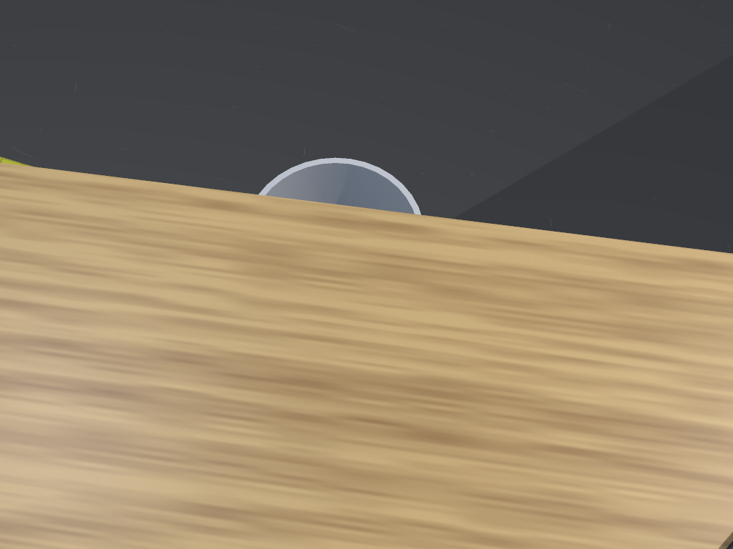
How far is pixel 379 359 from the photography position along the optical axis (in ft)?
0.937

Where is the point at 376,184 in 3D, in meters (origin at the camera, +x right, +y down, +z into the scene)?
(0.005, -0.045, 0.503)

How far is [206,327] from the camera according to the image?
0.290 meters

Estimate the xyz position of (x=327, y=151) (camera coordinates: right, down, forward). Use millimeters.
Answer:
(-53, -167, 1379)

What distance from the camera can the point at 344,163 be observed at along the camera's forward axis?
498mm

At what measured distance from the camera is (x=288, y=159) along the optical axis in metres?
1.374

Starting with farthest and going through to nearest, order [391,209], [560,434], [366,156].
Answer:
[366,156] → [391,209] → [560,434]

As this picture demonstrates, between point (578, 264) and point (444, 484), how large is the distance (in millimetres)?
77

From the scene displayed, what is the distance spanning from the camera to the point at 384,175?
495mm

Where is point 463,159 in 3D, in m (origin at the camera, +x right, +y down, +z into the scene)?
(0.130, -0.155, 1.372)

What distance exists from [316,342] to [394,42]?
1226 mm

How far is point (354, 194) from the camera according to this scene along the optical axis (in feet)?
1.695

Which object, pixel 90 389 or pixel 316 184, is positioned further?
pixel 316 184

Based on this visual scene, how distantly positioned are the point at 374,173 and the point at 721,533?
0.905 ft

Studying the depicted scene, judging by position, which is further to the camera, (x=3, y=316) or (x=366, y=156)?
(x=366, y=156)

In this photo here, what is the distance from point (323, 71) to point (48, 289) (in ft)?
3.872

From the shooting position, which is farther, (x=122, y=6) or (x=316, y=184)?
(x=122, y=6)

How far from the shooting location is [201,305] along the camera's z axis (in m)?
0.293

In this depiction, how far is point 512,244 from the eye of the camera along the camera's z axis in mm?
302

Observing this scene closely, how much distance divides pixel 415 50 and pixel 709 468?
124.1 centimetres

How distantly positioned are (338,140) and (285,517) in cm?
114.7

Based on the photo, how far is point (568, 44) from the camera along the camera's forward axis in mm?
1457

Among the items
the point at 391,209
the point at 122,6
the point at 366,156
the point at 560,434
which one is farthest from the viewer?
the point at 122,6
